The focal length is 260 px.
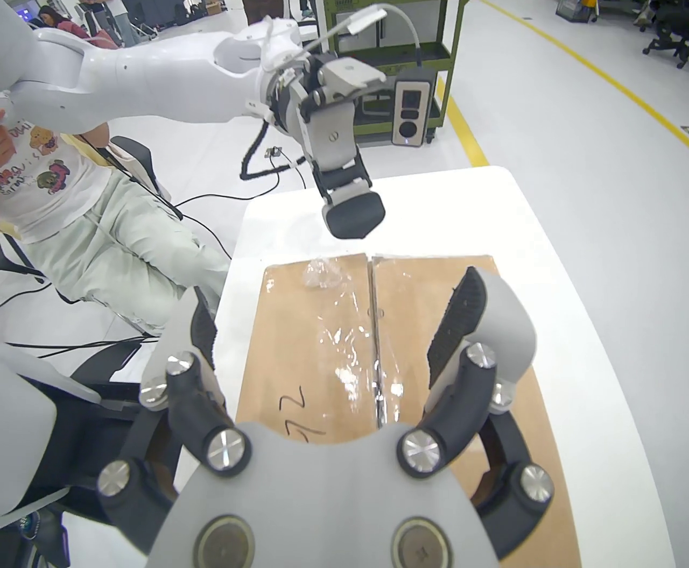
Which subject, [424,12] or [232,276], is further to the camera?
[424,12]

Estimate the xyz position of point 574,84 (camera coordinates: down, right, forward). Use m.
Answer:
(-1.361, 1.736, 1.665)

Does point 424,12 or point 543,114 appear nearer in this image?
point 424,12

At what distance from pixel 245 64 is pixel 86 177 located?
0.684 metres

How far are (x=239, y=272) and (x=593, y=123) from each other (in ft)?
7.192

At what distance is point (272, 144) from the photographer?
72.08 inches

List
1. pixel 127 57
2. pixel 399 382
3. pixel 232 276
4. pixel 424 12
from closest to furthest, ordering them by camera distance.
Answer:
pixel 399 382 → pixel 127 57 → pixel 232 276 → pixel 424 12

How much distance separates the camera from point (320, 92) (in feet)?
0.575

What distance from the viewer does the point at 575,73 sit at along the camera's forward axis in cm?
174.5

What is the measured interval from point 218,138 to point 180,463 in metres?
2.207

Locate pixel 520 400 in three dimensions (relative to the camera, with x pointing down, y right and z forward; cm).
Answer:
(9.6, 13.7, 18.0)

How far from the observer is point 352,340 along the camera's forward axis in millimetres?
227

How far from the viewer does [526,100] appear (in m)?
1.638

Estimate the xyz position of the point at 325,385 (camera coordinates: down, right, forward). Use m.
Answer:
(0.095, -0.009, 0.211)

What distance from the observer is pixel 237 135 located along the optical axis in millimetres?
1957

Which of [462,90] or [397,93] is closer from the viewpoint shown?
[397,93]

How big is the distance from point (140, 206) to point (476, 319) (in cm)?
88.1

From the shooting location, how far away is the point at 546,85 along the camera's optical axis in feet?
5.601

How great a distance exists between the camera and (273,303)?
264 mm

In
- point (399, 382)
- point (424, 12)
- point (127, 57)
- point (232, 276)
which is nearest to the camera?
point (399, 382)

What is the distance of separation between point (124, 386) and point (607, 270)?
1.717 metres

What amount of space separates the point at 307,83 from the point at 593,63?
10.115ft

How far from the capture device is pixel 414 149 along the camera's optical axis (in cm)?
153.8
